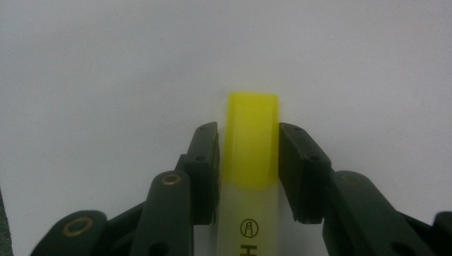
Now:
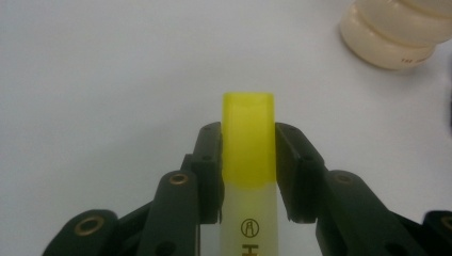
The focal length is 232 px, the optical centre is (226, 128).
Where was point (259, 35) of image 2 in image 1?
out of view
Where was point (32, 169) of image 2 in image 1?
[72, 115]
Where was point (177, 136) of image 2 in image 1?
[260, 64]
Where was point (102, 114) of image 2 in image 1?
[149, 33]
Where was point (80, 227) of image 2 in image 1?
on the gripper
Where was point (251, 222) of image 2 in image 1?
moved
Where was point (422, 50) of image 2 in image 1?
out of view
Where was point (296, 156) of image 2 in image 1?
on the gripper
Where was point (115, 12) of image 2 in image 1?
out of view
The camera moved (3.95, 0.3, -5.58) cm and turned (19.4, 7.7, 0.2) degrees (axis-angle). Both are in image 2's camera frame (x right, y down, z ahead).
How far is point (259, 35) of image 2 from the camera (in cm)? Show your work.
In image 1: out of view, so can't triangulate
Depth by eye ~ 25.6 cm
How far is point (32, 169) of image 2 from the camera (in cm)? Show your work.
In image 1: (72, 115)
Lens distortion: small
With the camera's turn undone = (72, 115) rotated by (-19.4, -7.7, -0.2) degrees = (14, 199)
Shift in y = 199 - 169 = 30 px
Pixels from centre = 199 - 128 = 71 px
Depth = (focal length * move down - pixels from centre * move ahead) / shift = (232 * 0.3 - 71 * (-5.58)) / 30 = (69.6 - (-396.18)) / 30 = 465.78 / 30 = 15.5 cm
